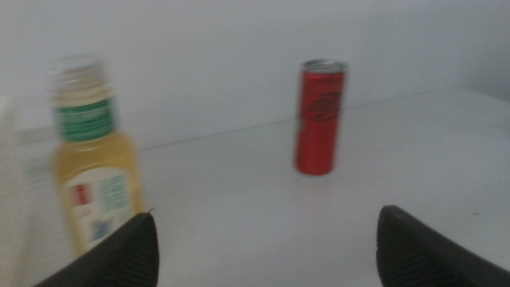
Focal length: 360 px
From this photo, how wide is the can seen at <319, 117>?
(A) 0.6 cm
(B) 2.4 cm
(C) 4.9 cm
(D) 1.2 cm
C
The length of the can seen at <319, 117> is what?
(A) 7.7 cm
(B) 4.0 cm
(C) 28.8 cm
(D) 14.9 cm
D
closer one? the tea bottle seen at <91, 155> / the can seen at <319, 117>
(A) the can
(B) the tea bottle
B
